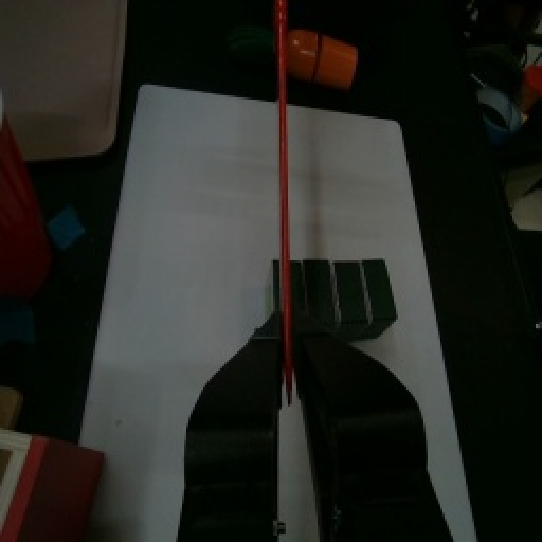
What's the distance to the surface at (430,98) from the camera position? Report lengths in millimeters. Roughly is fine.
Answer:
347
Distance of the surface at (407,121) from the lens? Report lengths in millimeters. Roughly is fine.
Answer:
331
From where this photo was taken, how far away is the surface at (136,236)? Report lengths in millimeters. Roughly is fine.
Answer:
250
